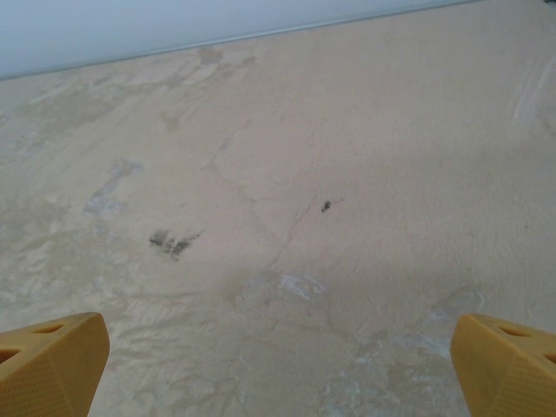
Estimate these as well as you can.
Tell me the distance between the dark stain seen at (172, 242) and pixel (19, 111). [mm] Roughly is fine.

286 mm

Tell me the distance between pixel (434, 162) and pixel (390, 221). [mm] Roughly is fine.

56 mm

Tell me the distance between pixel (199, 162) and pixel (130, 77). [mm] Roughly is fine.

184 mm

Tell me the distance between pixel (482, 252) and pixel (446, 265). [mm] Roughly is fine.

21 mm

